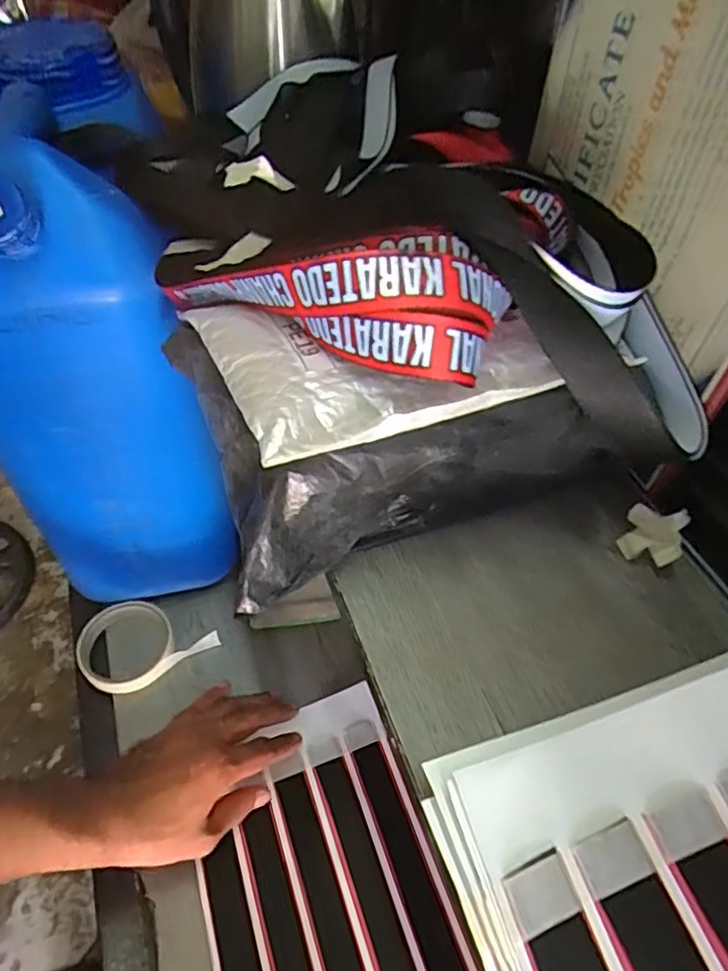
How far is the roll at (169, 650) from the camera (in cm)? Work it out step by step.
Opposite edges: (103, 693), (215, 630)
Actual size ≈ 12.6 cm
Apparent size = √((215 - 103)² + (693 - 630)²) = 129 px
Focal length ≈ 630 px
Depth = focal length × actual size / apparent size = 630 × 12.6 / 129 = 61.5 cm
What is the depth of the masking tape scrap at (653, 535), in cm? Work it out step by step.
Opposite edges: (616, 540), (681, 555)
Actual size ≈ 3.9 cm
Apparent size = √((681 - 616)² + (555 - 540)²) = 67 px
Depth = focal length × actual size / apparent size = 630 × 3.9 / 67 = 36.7 cm
